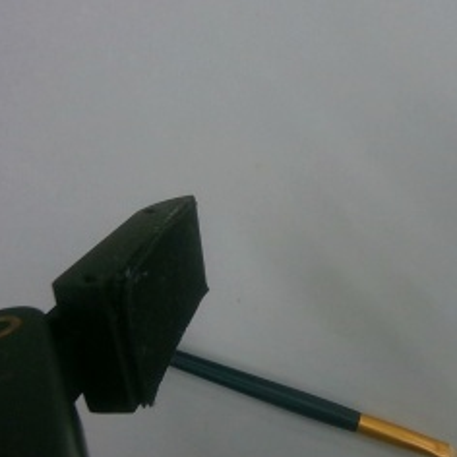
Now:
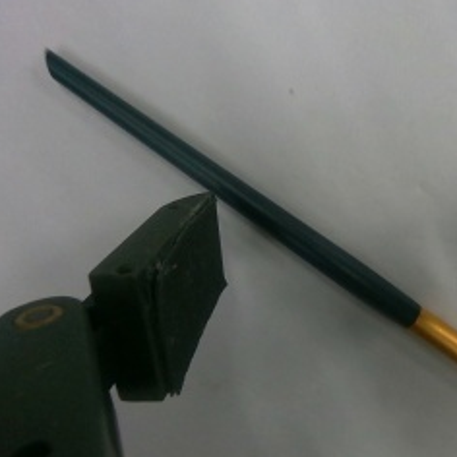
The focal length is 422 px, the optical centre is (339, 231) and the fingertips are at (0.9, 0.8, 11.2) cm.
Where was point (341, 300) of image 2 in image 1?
[287, 420]
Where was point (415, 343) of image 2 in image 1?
[358, 440]
